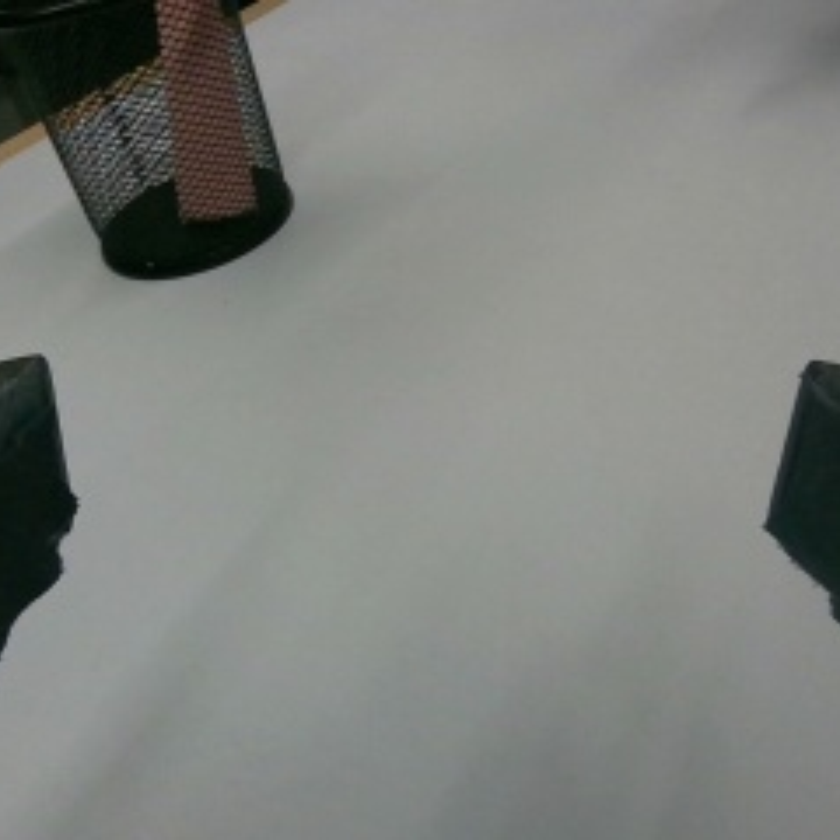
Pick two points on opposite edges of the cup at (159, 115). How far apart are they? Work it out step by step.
Actual size ≈ 7.8 cm
Opposite edges: (54, 145), (259, 87)
Size in the image = √((259 - 54)² + (145 - 87)²) = 213 px
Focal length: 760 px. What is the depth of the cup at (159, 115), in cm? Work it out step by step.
Distance = focal length × actual size / size in the image = 760 × 7.8 / 213 = 27.8 cm
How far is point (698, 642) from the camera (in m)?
0.145
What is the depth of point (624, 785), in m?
0.129
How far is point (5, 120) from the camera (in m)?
1.772
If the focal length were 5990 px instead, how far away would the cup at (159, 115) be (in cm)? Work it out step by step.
Distance = focal length × actual size / size in the image = 5990 × 7.8 / 213 = 219.4 cm
